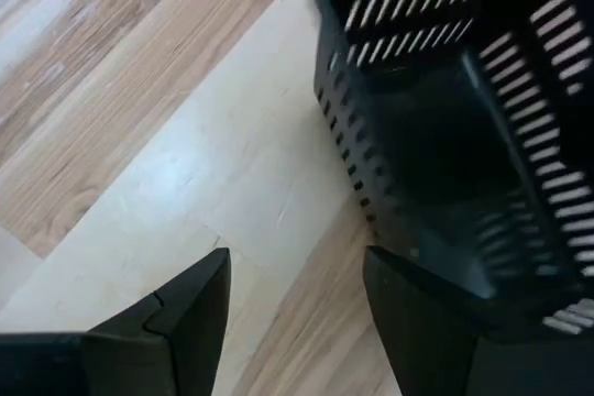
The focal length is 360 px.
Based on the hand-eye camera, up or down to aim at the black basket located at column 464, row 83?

Up.

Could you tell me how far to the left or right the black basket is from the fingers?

Right by 8.3 cm.

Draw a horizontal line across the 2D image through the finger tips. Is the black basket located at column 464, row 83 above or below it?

Above.

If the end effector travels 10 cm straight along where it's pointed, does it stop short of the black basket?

No.

